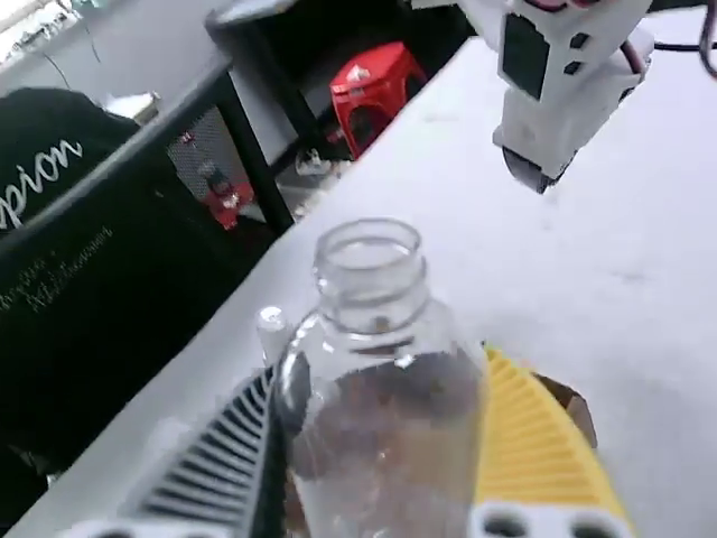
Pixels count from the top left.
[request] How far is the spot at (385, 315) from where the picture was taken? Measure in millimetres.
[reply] 94 mm
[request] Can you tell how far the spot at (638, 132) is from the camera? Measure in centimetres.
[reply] 43.7 cm
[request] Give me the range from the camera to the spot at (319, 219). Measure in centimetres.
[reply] 53.1 cm
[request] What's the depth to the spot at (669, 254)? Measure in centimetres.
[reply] 34.1 cm
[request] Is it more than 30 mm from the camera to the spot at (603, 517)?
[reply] yes
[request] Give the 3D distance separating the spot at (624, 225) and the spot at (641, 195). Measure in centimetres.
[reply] 3.4 cm
